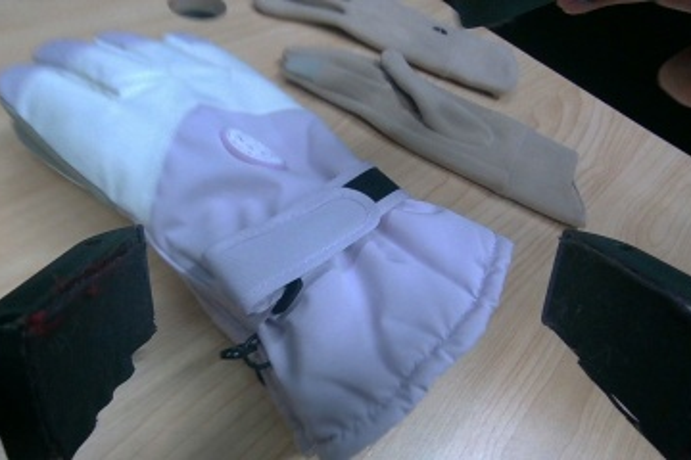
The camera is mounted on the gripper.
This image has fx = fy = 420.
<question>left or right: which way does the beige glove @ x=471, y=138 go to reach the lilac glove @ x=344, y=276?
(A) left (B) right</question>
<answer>(A)</answer>
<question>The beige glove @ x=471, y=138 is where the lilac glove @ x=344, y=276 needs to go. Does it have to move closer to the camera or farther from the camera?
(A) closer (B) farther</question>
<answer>(B)</answer>
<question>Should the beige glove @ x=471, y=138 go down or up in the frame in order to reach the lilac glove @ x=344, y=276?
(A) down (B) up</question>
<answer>(A)</answer>
